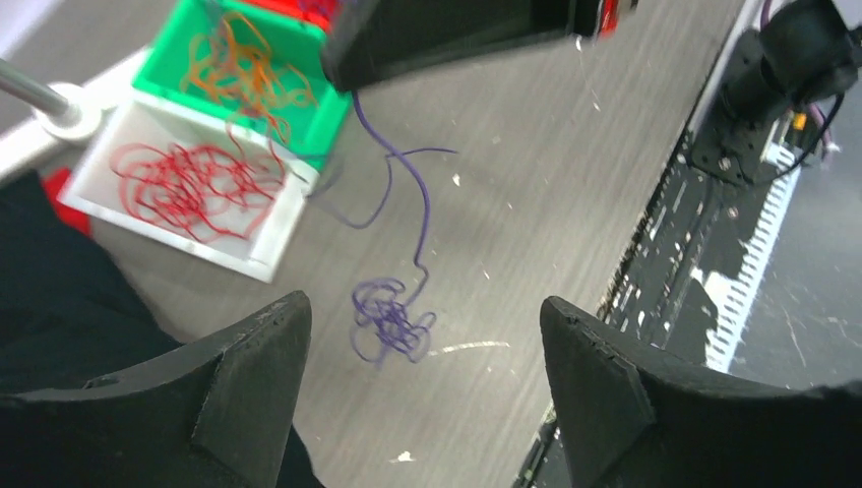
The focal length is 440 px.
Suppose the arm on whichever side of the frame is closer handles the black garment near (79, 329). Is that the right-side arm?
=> No.
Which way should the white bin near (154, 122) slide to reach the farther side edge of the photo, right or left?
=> Right.
